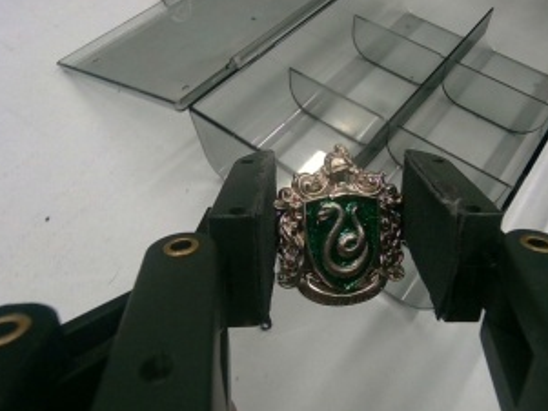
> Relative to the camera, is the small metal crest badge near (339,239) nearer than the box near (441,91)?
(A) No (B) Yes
B
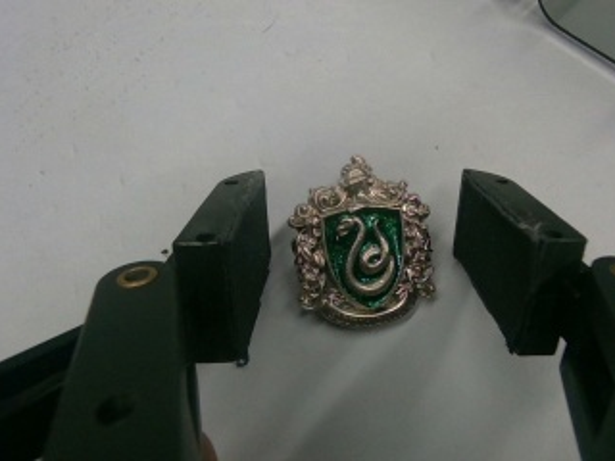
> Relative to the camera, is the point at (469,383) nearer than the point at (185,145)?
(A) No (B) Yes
B
